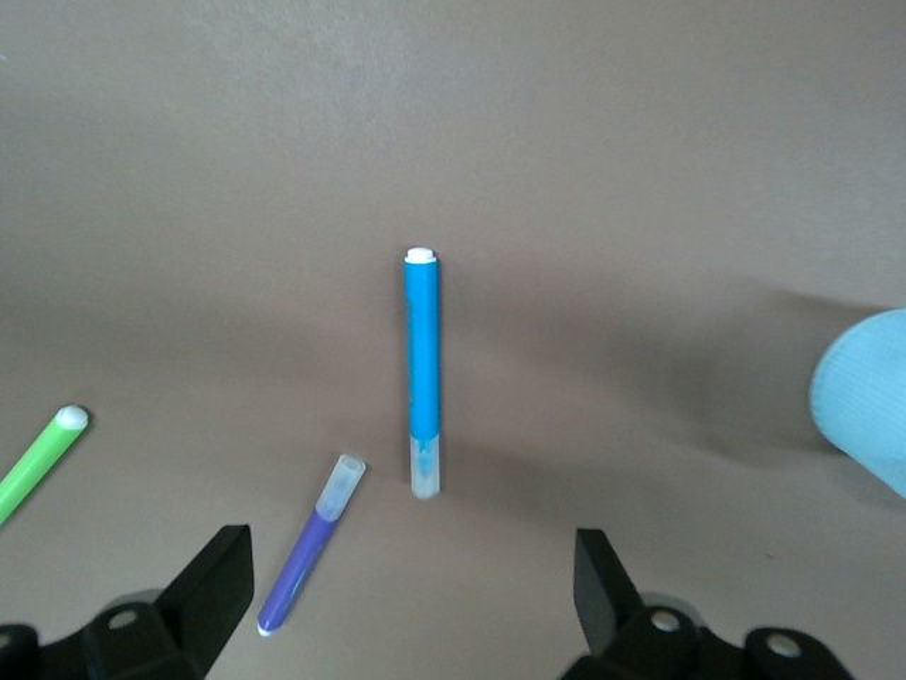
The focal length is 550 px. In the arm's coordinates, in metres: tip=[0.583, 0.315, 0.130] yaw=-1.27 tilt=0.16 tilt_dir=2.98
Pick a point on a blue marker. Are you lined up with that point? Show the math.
Blue marker: pixel (419, 268)
Spot straight below the gripper: (450, 393)
Gap right in the picture ≈ -0.012 m
Gap up in the picture ≈ 0.068 m
Picture right, in the arm's axes = (cos(yaw), sin(yaw)) = (cos(-1.27), sin(-1.27)) = (0.296, -0.955)
Picture up, in the arm's axes = (-sin(yaw), cos(yaw)) = (0.955, 0.296)
Move = gap right * picture right + gap up * picture up = -0.012 * (0.296, -0.955) + 0.068 * (0.955, 0.296) = (0.061, 0.032) m
Target = tip + move = (0.583, 0.315) + (0.061, 0.032) = (0.644, 0.347) m
Distance to move = sqrt(0.061^2 + 0.032^2) = 0.069 m
Lined up (within 0.02 m)? 0.069 >= 0.02, so no
